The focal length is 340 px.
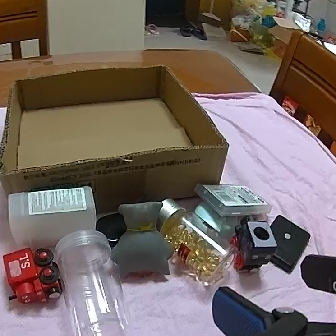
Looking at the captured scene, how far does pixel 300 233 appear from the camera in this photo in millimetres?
385

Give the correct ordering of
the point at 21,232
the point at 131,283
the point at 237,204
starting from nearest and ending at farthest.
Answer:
the point at 21,232
the point at 131,283
the point at 237,204

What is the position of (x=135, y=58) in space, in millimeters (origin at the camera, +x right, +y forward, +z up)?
(-68, 761, 258)

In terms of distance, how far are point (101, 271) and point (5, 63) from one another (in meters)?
0.627

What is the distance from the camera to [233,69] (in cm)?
78.2

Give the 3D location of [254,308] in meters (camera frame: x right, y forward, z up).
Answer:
(0.032, 0.109, -0.048)

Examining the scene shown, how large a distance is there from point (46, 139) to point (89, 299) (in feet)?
0.878

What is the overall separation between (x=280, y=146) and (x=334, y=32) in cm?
461.3

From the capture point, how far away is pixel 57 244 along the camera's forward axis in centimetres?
29.2

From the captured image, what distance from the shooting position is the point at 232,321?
4.61 inches

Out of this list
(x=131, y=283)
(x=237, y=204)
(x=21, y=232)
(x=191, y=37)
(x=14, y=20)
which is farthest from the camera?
(x=191, y=37)

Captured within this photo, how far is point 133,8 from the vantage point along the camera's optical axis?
2103 millimetres

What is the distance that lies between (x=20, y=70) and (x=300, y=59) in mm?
632

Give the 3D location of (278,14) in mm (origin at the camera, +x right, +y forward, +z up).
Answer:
(1352, 3498, 1790)

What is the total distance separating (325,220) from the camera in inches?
16.40

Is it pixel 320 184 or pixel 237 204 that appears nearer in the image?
pixel 237 204

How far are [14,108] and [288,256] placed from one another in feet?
1.339

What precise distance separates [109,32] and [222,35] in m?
1.896

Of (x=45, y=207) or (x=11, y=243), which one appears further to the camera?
(x=11, y=243)

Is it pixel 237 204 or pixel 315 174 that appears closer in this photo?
pixel 237 204

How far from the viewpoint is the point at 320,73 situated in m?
0.671

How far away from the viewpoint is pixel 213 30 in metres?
3.683

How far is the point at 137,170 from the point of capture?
354 mm
